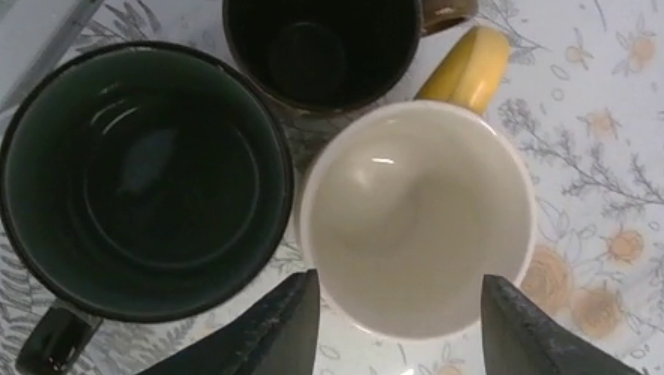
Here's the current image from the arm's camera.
What's the distance between the yellow mug seen at column 416, row 218 and the dark green mug seen at column 143, row 186 (cm)? No need to be exact. -> 12 cm.
Tell me whether the black mug seen at column 320, row 12 is closer to the camera than point column 223, row 372. -> Nope.
i need the depth for the dark green mug seen at column 143, row 186
(Unit: cm) No need to be exact. -> 29 cm.
Range to point column 263, row 152 (cm)? No need to be exact. -> 26 cm.
Range to point column 269, row 281 (cm)? No need to be exact. -> 31 cm.
Any idea how far point column 427, row 314 is from point column 48, row 201 (cm)? No need to be exact. -> 14 cm.
What depth does the camera see the yellow mug seen at column 416, row 218 at (cm)? No need to be exact. -> 30 cm.
camera to point column 586, row 50 distance pls
(Unit: cm) No need to be exact. -> 33 cm.
